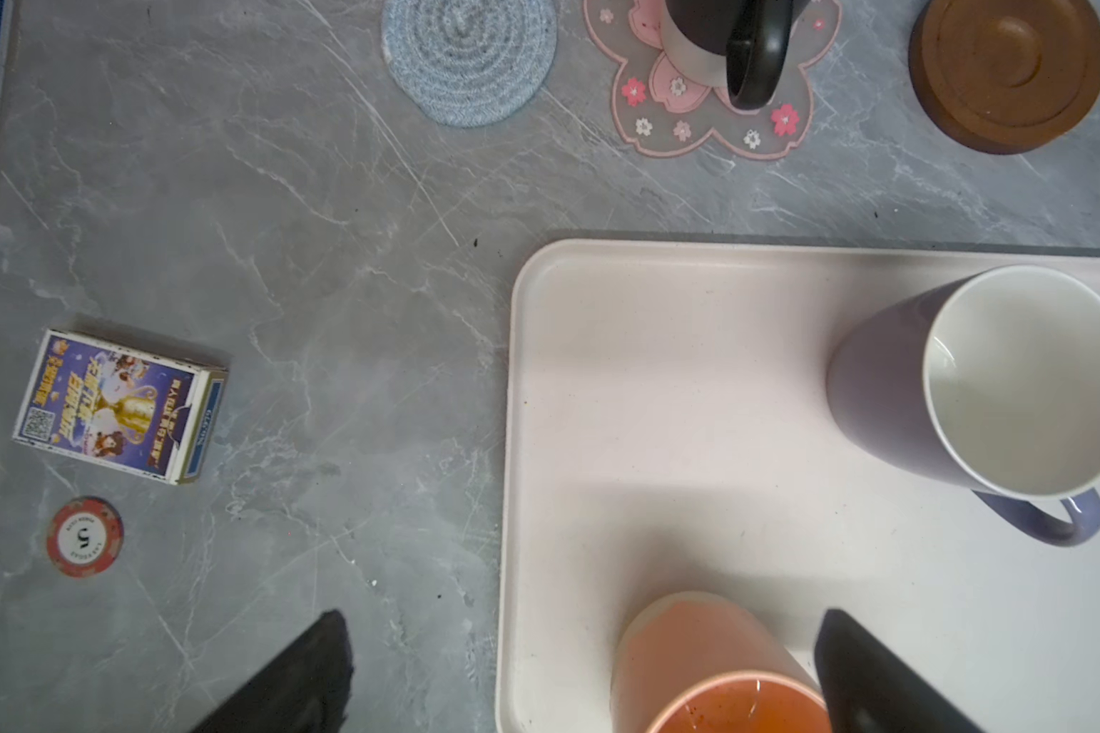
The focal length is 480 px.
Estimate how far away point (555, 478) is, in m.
0.269
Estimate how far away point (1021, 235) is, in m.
0.284
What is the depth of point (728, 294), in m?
0.277
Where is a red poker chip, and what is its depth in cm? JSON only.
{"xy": [84, 539], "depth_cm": 26.5}
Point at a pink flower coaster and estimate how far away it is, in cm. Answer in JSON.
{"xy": [669, 111], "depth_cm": 28.7}
